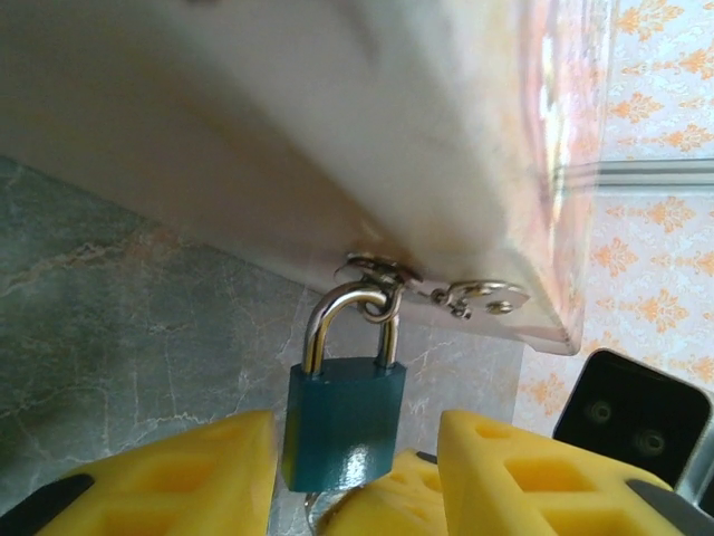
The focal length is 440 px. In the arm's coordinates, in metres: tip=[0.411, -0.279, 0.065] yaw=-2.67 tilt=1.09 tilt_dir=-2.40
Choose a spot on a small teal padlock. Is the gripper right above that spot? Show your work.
Small teal padlock: pixel (341, 426)
Spot straight below the gripper: (357, 431)
Error right in the picture: about -0.007 m
Error up in the picture: about 0.005 m
Picture right, in the arm's axes = (cos(yaw), sin(yaw)) = (cos(-2.67), sin(-2.67)) = (-0.891, -0.454)
Picture up, in the arm's axes = (-sin(yaw), cos(yaw)) = (0.454, -0.891)
Move = error right * picture right + error up * picture up = -0.007 * (-0.891, -0.454) + 0.005 * (0.454, -0.891) = (0.009, -0.001) m
Target = tip + move = (0.411, -0.279) + (0.009, -0.001) = (0.420, -0.280) m
Distance to move = sqrt(0.009^2 + (-0.001)^2) = 0.009 m
Lined up (within 0.02 m)? 0.009 < 0.02, so yes
